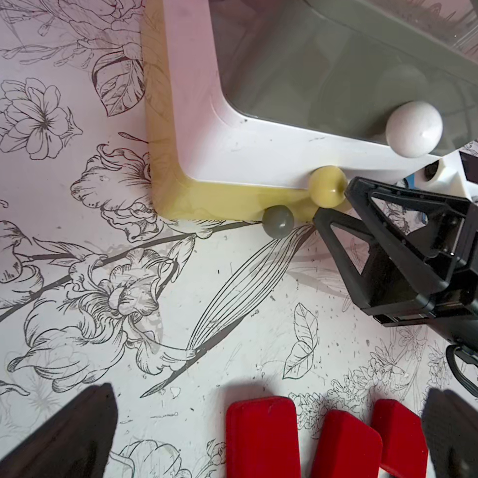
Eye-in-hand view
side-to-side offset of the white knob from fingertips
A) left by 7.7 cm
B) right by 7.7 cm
B
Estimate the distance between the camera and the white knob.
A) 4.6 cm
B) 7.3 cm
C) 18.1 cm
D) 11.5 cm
C
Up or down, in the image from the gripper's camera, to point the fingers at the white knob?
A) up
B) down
A
